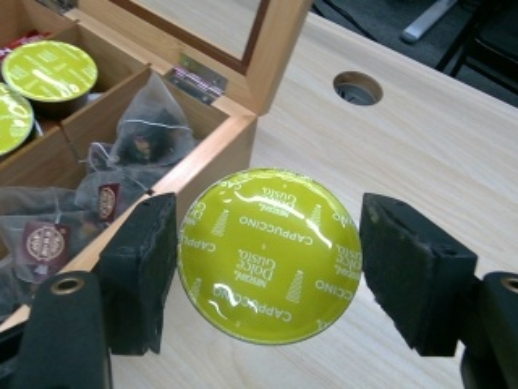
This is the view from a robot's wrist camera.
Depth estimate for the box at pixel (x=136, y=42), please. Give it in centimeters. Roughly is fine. Somewhere near 24 centimeters.
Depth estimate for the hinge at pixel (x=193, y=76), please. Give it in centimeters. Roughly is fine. Somewhere near 22 centimeters.
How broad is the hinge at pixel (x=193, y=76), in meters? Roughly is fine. Around 0.02 meters across.
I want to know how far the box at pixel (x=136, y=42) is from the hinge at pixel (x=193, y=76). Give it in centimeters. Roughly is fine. Straight line: 5 centimeters.
